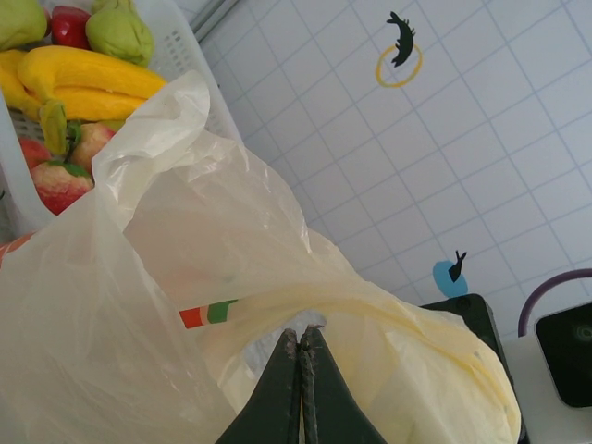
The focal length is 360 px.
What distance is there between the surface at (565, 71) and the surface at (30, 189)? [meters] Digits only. 0.669
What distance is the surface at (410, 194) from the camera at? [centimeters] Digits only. 65.8
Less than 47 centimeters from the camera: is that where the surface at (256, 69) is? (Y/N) N
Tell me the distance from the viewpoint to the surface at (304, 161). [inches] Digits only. 28.4
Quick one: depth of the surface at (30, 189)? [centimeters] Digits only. 22.5
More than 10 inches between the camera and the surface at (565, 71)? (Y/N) Y
